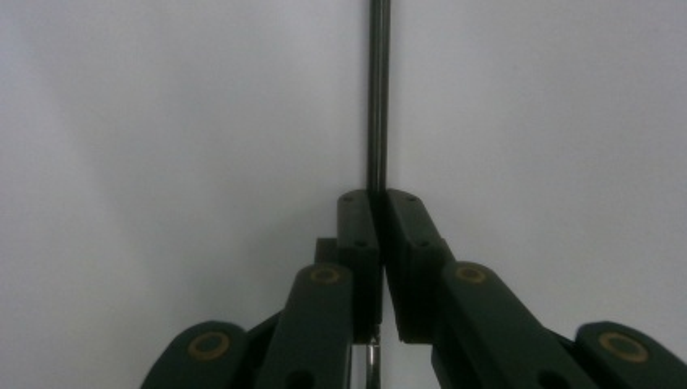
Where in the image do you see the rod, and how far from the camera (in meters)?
(376, 98), 0.106 meters

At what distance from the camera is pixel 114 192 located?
4.45 inches

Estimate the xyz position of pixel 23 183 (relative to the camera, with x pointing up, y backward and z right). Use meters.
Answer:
(0.003, -0.112, -0.102)

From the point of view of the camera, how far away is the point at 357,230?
78mm

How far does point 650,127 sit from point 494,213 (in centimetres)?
5.6

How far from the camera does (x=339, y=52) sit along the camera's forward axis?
0.350 ft

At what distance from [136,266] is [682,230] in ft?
0.603

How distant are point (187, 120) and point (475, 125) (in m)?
0.091

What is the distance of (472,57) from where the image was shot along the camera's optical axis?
0.353ft

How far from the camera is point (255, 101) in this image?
0.109 meters

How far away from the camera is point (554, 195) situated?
0.378 ft

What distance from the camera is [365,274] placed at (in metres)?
0.071

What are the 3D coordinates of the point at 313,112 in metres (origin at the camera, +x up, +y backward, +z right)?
(0.025, -0.110, -0.009)

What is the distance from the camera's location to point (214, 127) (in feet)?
0.361

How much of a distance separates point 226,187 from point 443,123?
0.072m
